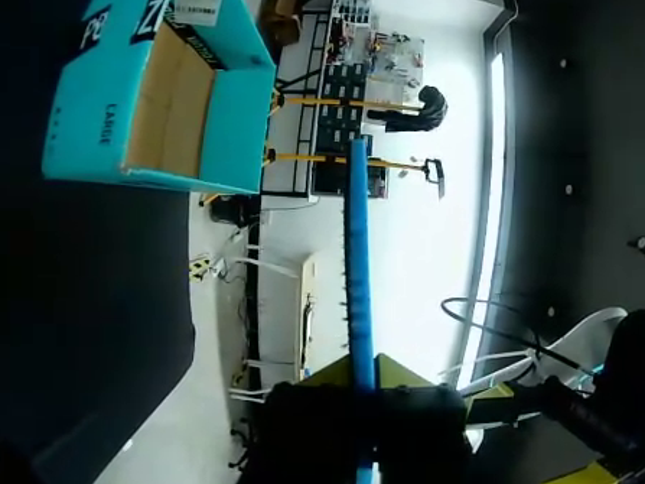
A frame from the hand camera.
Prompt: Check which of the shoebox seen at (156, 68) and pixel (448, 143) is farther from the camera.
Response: Pixel (448, 143)

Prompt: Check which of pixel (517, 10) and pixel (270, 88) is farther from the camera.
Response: Pixel (517, 10)

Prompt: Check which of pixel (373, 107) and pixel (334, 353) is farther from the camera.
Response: Pixel (334, 353)

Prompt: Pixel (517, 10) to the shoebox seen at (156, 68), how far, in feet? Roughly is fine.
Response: 12 feet

